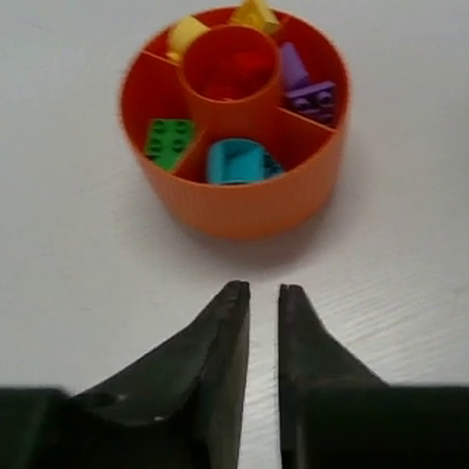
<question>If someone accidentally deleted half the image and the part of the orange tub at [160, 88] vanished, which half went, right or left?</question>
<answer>Left</answer>
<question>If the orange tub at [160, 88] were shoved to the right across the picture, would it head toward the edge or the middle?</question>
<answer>The middle</answer>
